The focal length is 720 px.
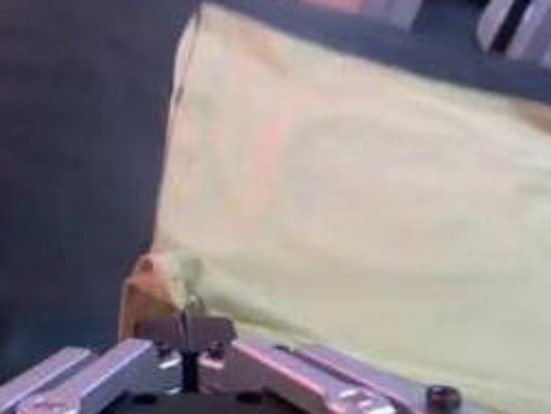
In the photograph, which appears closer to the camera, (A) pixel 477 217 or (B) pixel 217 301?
(B) pixel 217 301

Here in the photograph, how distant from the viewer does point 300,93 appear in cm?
52.9

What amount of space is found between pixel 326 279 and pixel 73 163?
147 mm

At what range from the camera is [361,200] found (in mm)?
446

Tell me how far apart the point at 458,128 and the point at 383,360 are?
10.50 inches

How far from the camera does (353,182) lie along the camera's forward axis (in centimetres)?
45.8

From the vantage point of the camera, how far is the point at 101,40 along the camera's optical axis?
1.651 feet

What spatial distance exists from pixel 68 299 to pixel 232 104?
0.724ft

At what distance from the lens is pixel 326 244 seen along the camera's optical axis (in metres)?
0.396

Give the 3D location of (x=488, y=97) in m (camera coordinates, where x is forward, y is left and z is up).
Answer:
(0.626, -0.173, 0.092)

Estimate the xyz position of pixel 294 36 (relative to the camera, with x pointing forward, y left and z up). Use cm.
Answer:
(61.5, -1.5, 14.6)

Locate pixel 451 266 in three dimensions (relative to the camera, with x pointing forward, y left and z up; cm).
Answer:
(42.1, -9.5, -3.2)

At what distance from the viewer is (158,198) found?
15.10 inches

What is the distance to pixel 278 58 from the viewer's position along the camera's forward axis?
1.840 feet

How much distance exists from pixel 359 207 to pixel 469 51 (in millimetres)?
349

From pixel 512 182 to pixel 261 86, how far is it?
0.183 meters

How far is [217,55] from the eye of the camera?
536mm

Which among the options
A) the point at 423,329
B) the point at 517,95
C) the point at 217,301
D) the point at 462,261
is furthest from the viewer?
the point at 517,95

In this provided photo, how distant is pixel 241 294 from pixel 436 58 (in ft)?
1.372

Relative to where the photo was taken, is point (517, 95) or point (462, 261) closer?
point (462, 261)

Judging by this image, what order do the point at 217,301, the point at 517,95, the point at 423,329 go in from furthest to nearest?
the point at 517,95 → the point at 423,329 → the point at 217,301

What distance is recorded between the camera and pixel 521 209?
0.499 m

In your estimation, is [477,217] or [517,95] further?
[517,95]
